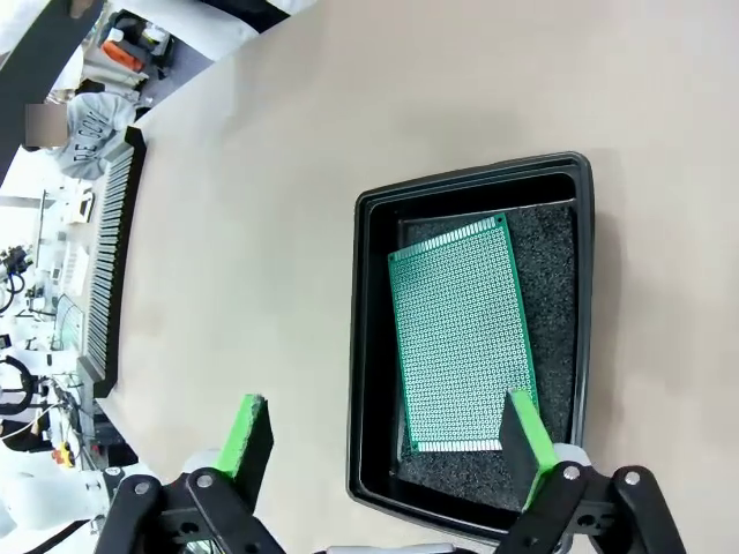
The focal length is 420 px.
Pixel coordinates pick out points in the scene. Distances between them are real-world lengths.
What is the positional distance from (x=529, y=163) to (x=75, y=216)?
2245 millimetres

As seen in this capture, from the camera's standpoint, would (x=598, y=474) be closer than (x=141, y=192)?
Yes

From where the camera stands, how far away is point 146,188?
60.0cm

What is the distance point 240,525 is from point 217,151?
43.6cm

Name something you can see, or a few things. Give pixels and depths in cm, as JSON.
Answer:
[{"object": "black tray", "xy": [367, 347], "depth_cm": 23.7}, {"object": "PCB", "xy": [462, 335], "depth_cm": 21.2}]

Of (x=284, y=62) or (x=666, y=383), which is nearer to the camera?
(x=666, y=383)

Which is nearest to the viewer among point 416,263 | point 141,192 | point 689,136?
point 689,136

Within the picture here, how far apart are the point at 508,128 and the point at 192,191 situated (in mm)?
395

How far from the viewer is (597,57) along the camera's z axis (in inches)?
7.18

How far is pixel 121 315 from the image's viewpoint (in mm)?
629

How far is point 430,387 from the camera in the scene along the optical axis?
0.222 metres

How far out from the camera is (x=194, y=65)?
2.875 meters

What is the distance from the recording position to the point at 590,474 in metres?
0.101

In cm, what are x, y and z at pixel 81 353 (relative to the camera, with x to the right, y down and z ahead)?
(-131.1, 30.3, 153.2)

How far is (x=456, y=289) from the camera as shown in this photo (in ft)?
0.712

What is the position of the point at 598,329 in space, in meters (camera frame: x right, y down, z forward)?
(0.110, 0.021, 0.180)

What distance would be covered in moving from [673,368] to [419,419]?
0.452 ft

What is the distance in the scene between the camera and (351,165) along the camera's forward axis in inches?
11.69
